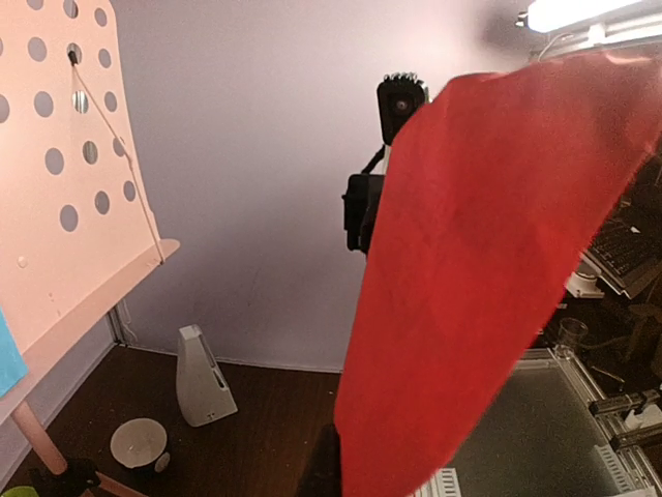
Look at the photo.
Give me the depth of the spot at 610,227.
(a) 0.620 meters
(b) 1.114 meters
a

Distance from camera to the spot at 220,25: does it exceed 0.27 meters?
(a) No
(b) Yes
b

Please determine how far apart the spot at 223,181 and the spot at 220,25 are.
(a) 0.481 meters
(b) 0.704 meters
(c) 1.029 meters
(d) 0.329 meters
d

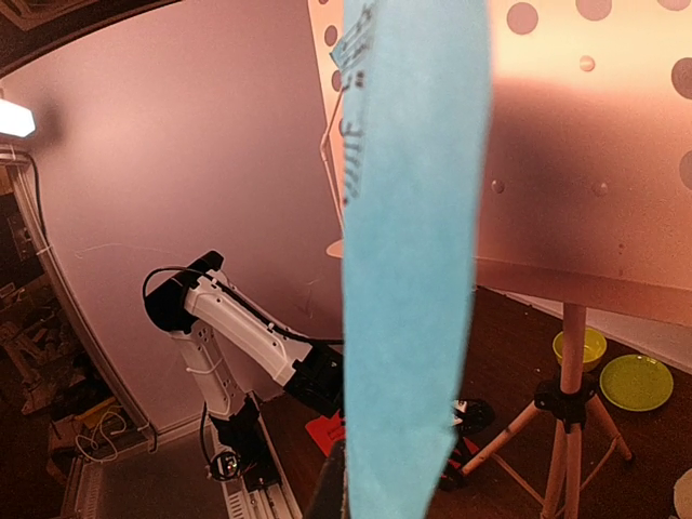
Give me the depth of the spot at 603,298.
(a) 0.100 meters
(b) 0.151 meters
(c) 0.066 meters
b

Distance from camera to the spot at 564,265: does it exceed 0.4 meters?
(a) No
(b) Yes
a

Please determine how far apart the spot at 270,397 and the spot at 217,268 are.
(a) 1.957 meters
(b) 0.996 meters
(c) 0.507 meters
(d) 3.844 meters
c

